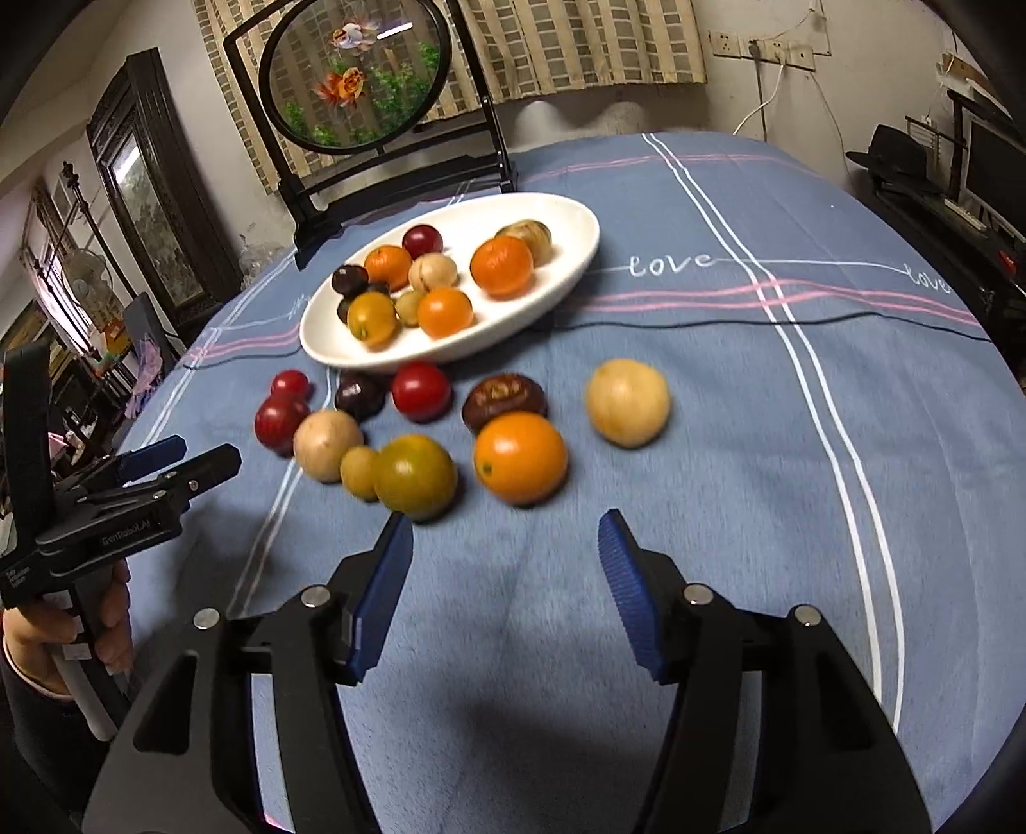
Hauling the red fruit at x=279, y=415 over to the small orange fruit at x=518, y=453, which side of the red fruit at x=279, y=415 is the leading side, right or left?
right
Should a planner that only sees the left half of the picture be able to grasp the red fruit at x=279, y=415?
yes
